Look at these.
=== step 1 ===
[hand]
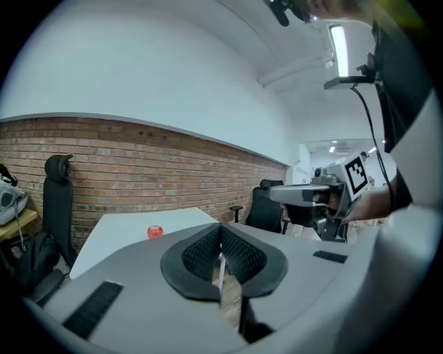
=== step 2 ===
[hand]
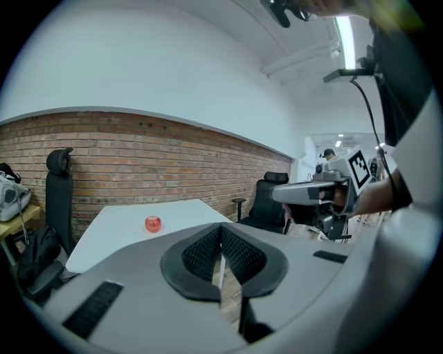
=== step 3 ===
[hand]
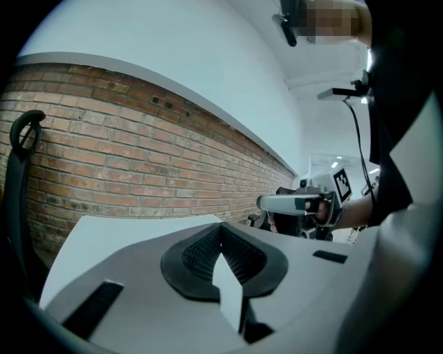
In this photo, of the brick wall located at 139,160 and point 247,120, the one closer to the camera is the brick wall located at 139,160.
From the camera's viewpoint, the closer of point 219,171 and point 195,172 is point 195,172.
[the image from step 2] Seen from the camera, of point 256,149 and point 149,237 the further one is point 256,149.
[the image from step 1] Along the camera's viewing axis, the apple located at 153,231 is 0.40 m out.
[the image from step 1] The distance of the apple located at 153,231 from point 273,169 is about 2.23 m.
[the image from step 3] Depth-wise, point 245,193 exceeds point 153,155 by 0.55 m.
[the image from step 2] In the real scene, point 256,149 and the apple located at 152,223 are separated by 1.48 m, point to point.
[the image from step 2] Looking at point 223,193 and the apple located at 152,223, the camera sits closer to the apple located at 152,223.
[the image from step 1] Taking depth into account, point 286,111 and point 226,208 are 3.02 m apart.
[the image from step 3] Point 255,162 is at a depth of 1.06 m.
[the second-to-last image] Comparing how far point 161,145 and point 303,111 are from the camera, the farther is point 303,111.
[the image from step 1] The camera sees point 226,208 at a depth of 1.25 m.
